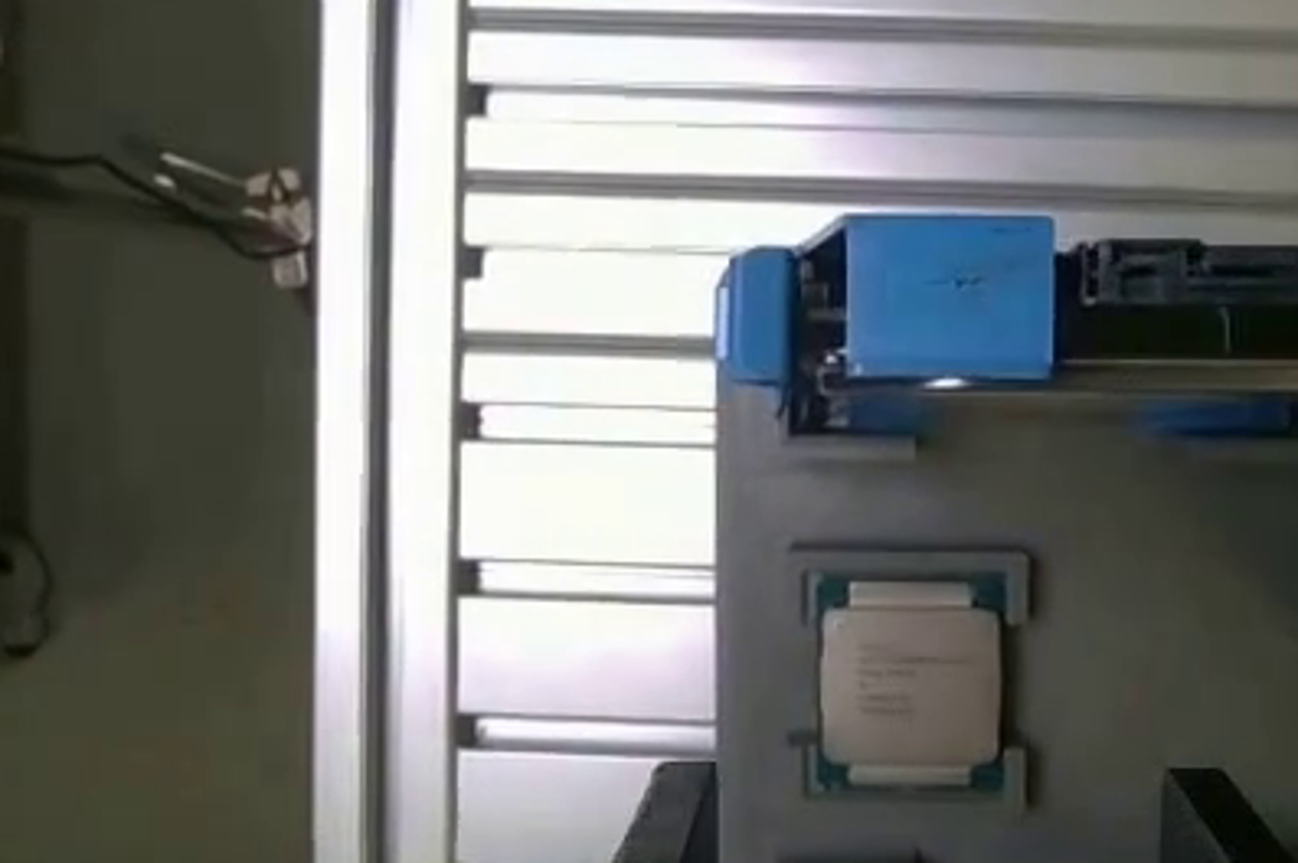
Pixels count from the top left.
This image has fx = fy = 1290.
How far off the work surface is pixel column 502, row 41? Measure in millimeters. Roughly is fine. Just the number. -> 0
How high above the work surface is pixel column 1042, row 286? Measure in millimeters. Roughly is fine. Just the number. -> 161
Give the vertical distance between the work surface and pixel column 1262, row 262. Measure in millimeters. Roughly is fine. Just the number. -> 155
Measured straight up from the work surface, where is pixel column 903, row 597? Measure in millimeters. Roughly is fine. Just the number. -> 18
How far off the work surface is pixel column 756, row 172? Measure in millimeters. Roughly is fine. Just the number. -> 0
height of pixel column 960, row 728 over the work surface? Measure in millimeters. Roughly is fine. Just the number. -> 21
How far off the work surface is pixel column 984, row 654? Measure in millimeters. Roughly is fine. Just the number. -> 20
